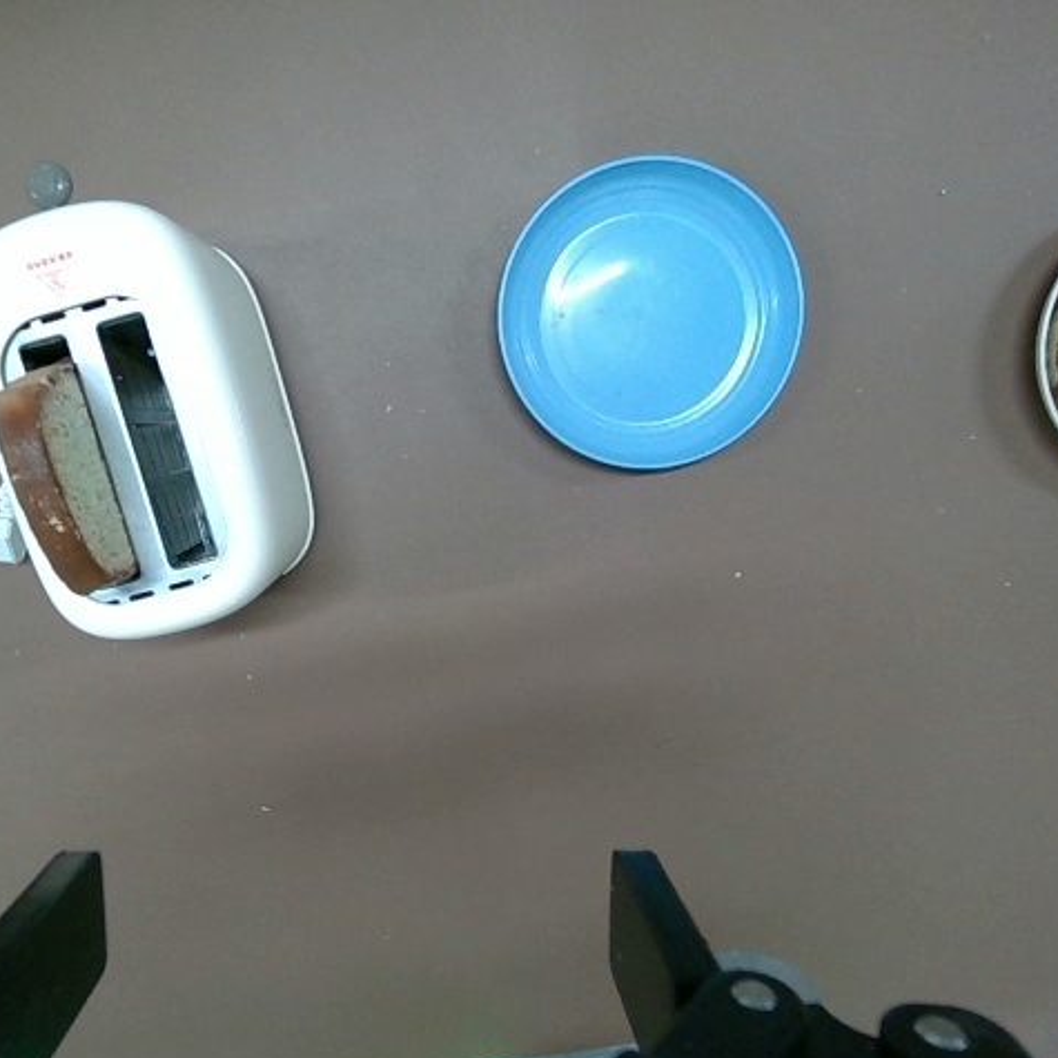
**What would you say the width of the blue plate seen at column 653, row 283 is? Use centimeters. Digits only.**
19.7

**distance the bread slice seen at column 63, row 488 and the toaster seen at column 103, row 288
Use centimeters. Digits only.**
11.3

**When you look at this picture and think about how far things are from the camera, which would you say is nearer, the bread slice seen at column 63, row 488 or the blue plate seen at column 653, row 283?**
bread slice

